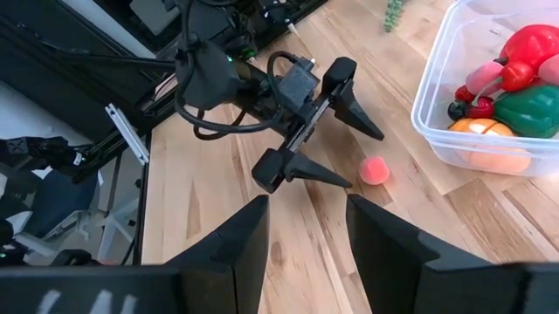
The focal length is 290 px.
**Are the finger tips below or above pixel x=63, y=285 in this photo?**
The finger tips appear above pixel x=63, y=285 in the photo.

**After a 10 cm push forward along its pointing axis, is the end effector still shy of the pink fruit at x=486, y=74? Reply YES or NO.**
YES

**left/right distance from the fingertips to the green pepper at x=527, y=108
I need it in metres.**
0.201 m right.

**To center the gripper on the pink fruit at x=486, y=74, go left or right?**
Looks like right.

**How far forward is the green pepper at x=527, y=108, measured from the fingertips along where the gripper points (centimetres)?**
15.1 cm along the approach axis.

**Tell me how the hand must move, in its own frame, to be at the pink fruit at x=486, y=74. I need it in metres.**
Move the gripper 0.186 m right, 0.035 m up and 0.193 m forward.

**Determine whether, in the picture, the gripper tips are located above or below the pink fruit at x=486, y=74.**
The gripper tips appear below the pink fruit at x=486, y=74 in the picture.

